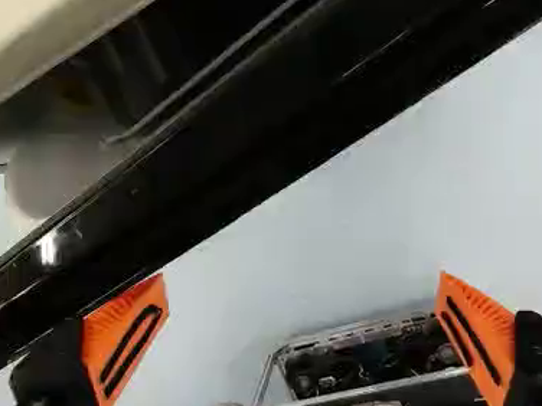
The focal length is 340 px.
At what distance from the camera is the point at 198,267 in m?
1.045

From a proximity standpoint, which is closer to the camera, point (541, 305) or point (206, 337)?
point (541, 305)

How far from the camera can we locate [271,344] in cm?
106.1

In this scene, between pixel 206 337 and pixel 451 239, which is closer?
pixel 451 239

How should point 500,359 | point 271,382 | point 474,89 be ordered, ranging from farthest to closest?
1. point 271,382
2. point 474,89
3. point 500,359

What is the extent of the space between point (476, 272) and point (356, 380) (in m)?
0.428

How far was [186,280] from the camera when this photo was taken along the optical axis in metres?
1.063

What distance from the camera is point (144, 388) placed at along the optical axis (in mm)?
1202

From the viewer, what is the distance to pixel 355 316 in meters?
0.981

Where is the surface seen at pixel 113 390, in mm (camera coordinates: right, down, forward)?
(-61, 74, 137)

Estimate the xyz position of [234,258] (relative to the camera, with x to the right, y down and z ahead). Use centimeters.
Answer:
(-10.6, 16.4, 101.4)

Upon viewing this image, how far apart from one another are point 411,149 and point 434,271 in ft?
1.119

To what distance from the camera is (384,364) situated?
0.859 m

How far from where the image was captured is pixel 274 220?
96.5 cm

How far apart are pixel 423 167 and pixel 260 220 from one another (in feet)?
1.506

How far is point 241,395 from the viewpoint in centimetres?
113.0

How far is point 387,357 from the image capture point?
0.871m

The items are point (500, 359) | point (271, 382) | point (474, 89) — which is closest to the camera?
point (500, 359)

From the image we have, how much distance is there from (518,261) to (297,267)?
588mm

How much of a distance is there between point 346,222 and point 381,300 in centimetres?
25.0

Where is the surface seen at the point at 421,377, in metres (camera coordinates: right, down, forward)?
(0.300, 0.349, 0.652)

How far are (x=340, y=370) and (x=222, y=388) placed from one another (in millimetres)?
453
